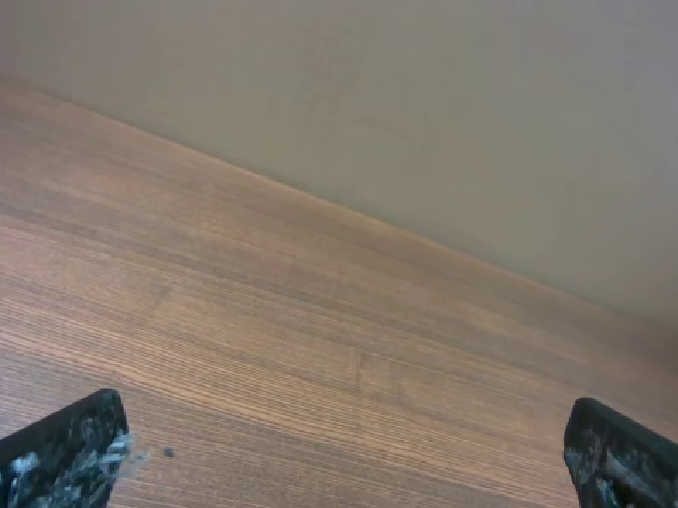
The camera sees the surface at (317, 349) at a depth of 14.8 in.
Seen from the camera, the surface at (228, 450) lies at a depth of 10.7 in.
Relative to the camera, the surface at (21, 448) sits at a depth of 2.7 in.
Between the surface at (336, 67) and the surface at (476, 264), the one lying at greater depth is the surface at (476, 264).
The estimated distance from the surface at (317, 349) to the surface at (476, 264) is 13.9 in.
